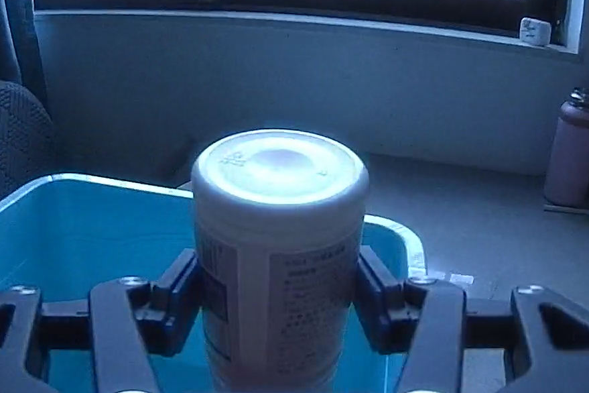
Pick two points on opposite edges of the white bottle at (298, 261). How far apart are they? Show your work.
Physical span ≈ 3.6 cm
Opposite edges: (198, 260), (354, 262)
Span in the image = √((354 - 198)² + (262 - 260)²) = 156 px
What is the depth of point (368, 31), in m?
0.86
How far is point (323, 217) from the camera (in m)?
0.10
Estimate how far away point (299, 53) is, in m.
0.91
